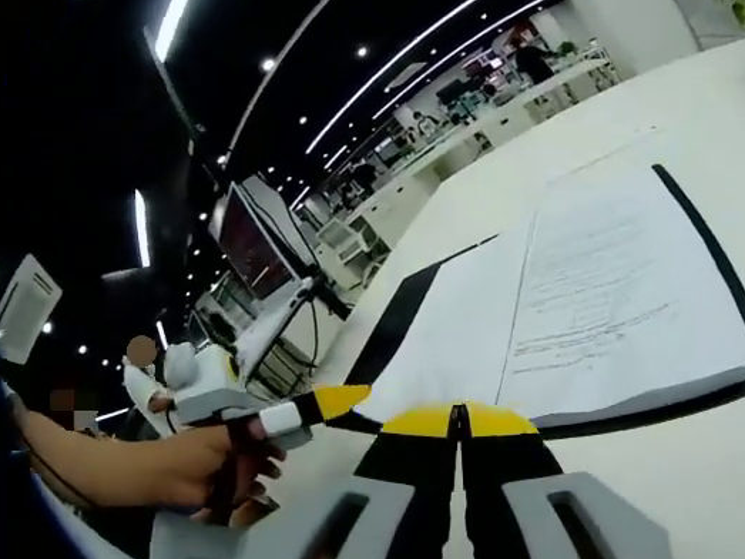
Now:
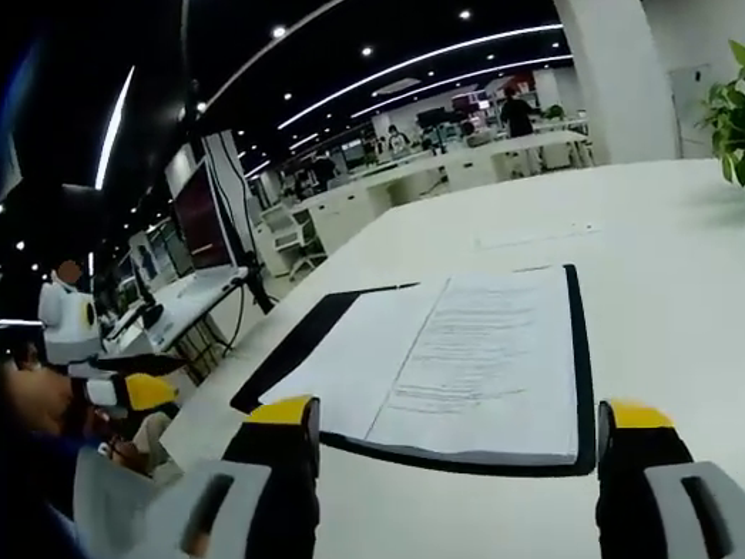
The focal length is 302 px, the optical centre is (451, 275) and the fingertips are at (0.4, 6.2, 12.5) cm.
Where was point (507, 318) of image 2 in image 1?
[615, 233]
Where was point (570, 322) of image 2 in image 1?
[686, 215]
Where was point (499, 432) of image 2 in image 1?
[660, 362]
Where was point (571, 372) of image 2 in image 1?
[713, 265]
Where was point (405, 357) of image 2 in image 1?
[513, 311]
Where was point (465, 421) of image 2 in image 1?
[612, 361]
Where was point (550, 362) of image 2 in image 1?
[685, 262]
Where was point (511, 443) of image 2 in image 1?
[680, 371]
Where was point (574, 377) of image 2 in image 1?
[718, 269]
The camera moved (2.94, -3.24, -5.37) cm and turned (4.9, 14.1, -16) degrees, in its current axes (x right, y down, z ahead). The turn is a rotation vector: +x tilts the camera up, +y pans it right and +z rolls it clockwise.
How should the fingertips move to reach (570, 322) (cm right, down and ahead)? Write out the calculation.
Same point in image 1: (686, 215)
Lens distortion: too large to triangulate
Estimated depth ≈ 31.2 cm
Right of the camera ≈ 13.1 cm
Down from the camera ≈ 5.2 cm
From the fingertips = (right, down, depth) − fingertips = (13.1, 5.2, 31.2) − (0.4, 6.2, 12.5) = (12.7, -1.0, 18.7) cm
Between the fingers? no
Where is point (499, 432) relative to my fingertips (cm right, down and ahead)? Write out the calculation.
Same point in image 1: (660, 362)
Lens distortion: too large to triangulate
Estimated depth ≈ 21.8 cm
Right of the camera ≈ 3.8 cm
Down from the camera ≈ 12.7 cm
From the fingertips = (right, down, depth) − fingertips = (3.8, 12.7, 21.8) − (0.4, 6.2, 12.5) = (3.4, 6.5, 9.3) cm
Between the fingers? no
